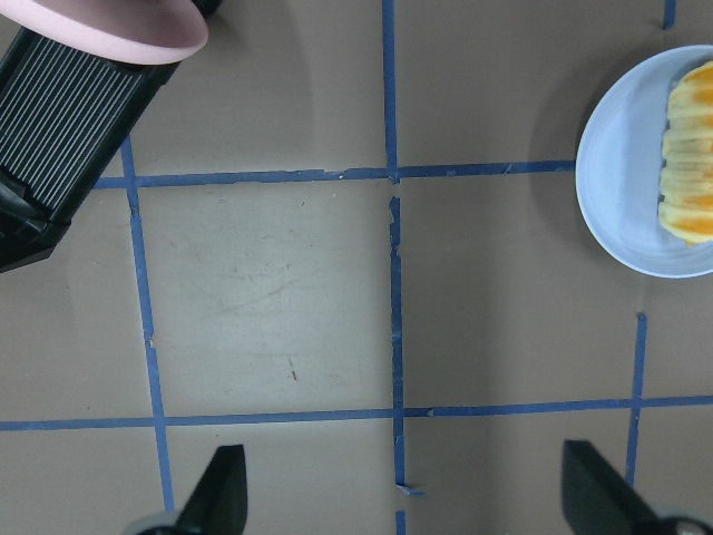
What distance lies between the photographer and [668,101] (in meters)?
0.455

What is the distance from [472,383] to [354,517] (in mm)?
192

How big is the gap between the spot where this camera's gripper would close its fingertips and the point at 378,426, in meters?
0.379

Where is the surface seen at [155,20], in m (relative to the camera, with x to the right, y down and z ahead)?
(-0.148, -0.181, 0.374)

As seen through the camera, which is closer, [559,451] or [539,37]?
[539,37]

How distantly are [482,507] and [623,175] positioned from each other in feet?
1.191

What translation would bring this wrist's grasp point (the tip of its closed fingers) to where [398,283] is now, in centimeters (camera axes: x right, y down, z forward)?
(2.5, -4.4, 33.5)

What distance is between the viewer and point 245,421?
1.716 ft

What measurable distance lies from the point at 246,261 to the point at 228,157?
97 mm

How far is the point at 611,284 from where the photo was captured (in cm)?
49.9

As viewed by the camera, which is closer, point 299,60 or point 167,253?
point 299,60

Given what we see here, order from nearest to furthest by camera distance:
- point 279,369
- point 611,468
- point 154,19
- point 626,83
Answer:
point 611,468
point 154,19
point 626,83
point 279,369

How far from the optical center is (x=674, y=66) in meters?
0.445

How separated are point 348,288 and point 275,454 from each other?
19.1cm

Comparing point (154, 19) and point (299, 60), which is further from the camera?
point (299, 60)

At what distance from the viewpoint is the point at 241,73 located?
454 mm

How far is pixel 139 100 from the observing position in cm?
44.7

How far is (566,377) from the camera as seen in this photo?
51.7 cm

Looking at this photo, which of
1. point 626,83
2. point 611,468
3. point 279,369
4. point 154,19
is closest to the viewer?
point 611,468

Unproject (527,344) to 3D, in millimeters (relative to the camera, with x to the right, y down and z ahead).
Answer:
(166, 74, 509)

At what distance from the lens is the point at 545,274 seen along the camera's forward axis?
0.495 m

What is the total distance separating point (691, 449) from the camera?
53.4cm

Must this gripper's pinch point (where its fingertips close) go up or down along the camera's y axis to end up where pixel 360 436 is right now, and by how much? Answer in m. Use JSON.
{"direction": "down", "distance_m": 0.113}

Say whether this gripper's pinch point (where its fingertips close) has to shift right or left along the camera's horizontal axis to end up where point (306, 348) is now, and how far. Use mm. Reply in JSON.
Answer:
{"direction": "left", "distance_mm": 64}

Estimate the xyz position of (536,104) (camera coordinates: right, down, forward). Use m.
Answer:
(0.159, -0.148, 0.463)

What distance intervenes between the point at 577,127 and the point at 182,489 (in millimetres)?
529

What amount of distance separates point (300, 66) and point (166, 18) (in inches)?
4.51
